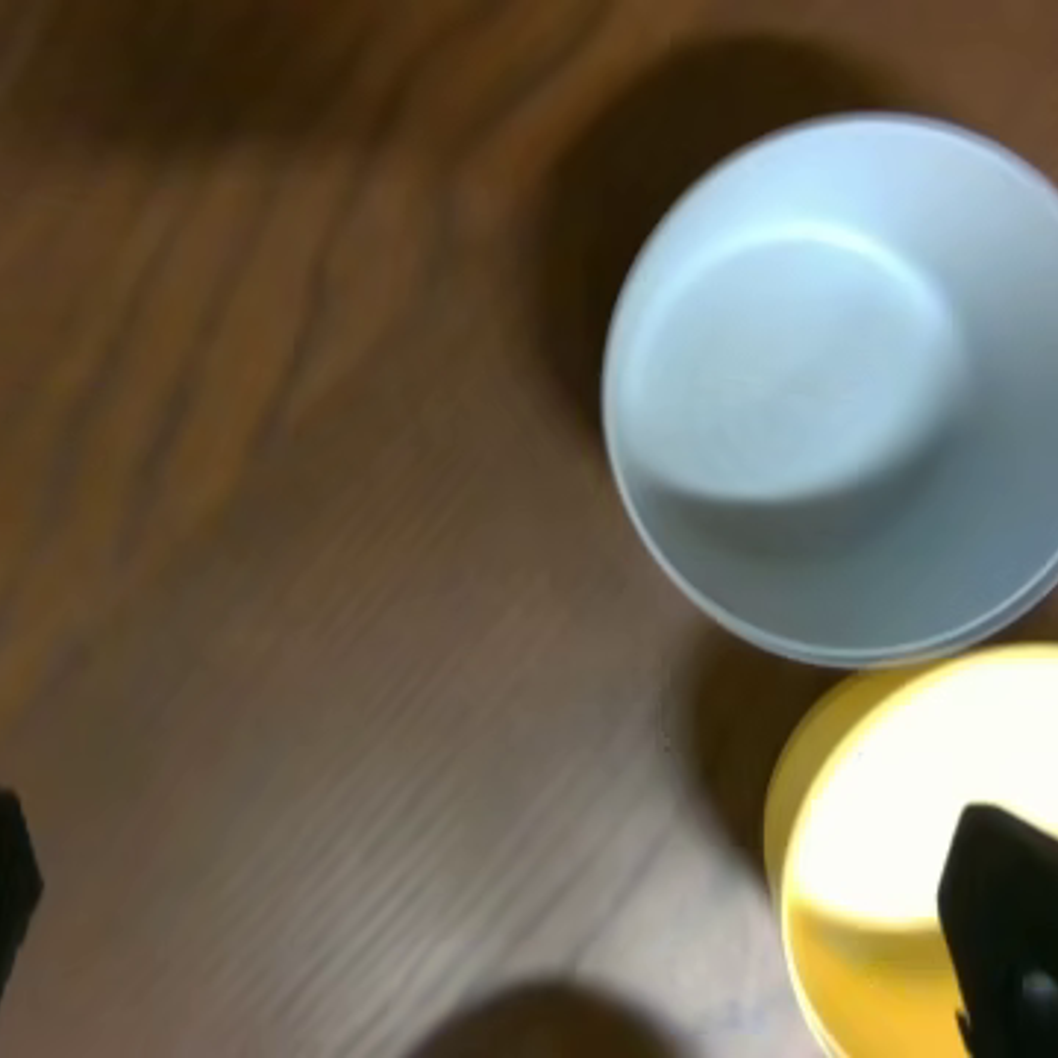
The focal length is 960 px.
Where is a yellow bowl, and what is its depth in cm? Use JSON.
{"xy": [1041, 730], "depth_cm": 25.6}
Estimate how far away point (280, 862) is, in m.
0.260
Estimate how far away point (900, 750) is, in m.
0.261
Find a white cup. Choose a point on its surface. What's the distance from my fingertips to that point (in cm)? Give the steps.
Where the fingertips would meet: at (471, 875), depth: about 9.5 cm
White cup: at (871, 395), depth: about 25.4 cm
Forward = object depth - fingertip depth = 25.4 - 9.5 = 15.9 cm
Right of the fingertips: about 10.6 cm
Down from the fingertips: about -6.9 cm
Total distance = sqrt(forward^2 + right^2 + down^2) = sqrt(15.9^2 + 10.6^2 + (-6.9)^2) = 20.3 cm
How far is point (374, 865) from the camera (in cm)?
26.2
